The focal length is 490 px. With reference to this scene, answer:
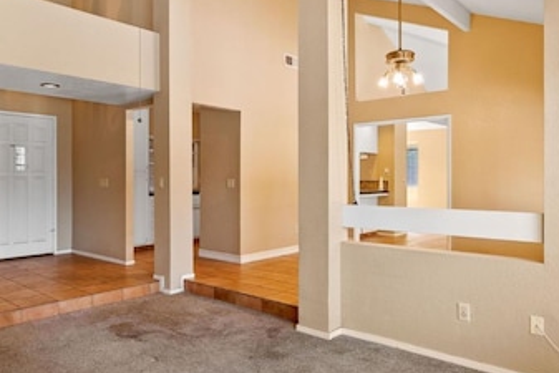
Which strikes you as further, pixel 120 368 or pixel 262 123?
pixel 262 123

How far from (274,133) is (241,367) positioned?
4.17 m

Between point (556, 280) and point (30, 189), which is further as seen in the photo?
point (30, 189)

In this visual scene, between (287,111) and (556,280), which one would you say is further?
(287,111)

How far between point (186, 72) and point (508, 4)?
3610 mm

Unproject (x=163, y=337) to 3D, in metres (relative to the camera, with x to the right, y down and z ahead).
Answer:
(-0.94, 1.21, 3.90)

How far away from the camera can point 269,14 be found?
22.6 ft

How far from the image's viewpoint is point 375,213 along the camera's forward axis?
3820 mm

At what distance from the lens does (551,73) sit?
3009 millimetres

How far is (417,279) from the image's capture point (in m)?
3.61

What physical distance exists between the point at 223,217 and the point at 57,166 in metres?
2.58

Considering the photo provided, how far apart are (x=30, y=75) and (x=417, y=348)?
13.3ft

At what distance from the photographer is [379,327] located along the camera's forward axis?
3.81 m

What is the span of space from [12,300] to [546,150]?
4.56 meters

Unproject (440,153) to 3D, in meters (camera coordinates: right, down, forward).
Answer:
(3.82, -0.81, 11.98)

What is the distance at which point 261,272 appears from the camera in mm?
5855

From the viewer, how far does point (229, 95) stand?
20.4ft

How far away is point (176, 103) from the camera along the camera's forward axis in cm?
526

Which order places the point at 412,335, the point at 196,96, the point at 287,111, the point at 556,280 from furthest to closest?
the point at 287,111
the point at 196,96
the point at 412,335
the point at 556,280

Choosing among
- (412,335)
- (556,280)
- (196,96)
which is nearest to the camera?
(556,280)

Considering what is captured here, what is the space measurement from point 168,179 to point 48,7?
79.5 inches

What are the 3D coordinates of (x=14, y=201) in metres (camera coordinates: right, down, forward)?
(-3.64, 0.20, 6.48)

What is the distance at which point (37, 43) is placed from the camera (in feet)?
13.8
